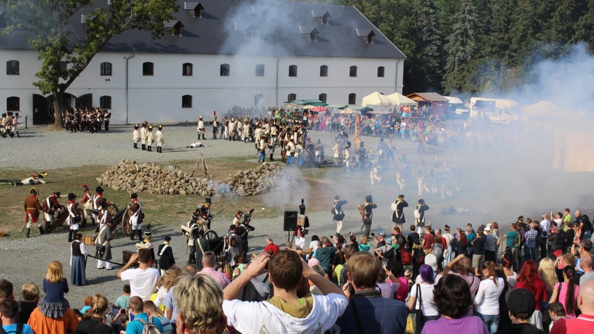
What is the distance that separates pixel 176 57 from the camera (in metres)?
53.4

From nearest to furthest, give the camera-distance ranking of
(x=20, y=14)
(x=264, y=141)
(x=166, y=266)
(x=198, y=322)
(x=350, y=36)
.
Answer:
(x=198, y=322) < (x=166, y=266) < (x=264, y=141) < (x=20, y=14) < (x=350, y=36)

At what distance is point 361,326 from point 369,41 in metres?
57.5

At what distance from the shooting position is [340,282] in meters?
11.7

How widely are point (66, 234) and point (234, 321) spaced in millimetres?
16827

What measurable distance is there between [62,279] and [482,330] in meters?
5.52

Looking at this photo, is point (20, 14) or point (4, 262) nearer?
point (4, 262)

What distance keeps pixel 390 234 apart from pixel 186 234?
6523mm

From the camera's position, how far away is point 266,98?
56.8 metres

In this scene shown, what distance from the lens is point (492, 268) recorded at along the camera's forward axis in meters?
9.63

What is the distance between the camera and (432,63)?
228ft

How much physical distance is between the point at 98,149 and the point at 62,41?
1094 centimetres

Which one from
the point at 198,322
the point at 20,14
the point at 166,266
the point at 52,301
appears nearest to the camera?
the point at 198,322

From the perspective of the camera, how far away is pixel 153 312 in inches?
310

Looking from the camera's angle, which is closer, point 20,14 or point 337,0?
point 20,14

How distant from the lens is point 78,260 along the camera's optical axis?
1571cm

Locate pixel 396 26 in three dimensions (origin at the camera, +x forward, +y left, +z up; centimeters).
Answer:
(6738, -954, 1352)

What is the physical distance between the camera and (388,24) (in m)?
66.6

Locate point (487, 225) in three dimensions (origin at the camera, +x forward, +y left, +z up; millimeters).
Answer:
(17953, -4887, -1497)

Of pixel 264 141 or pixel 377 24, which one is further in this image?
pixel 377 24

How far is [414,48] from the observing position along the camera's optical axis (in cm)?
6781

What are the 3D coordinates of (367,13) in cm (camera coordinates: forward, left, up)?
(6588, -660, 1444)

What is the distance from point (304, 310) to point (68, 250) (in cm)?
1513
